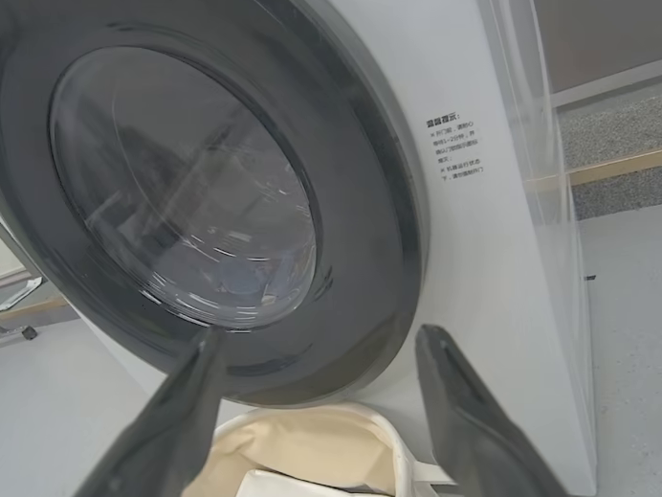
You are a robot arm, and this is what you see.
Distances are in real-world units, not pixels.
| the spot at pixel (x=340, y=188) to the spot at pixel (x=267, y=391) dist | 274 mm |
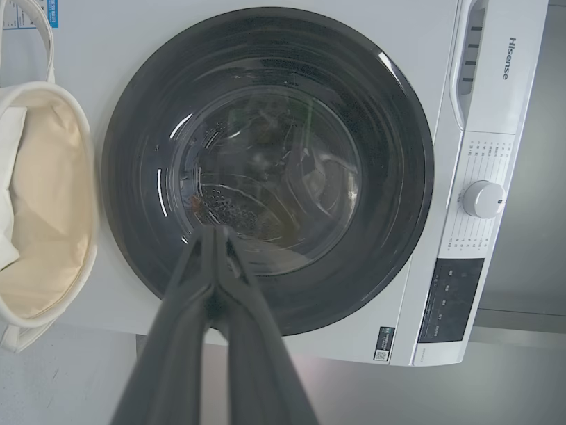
| the spot at pixel (x=78, y=53) to the spot at pixel (x=425, y=302) dist | 652 mm |
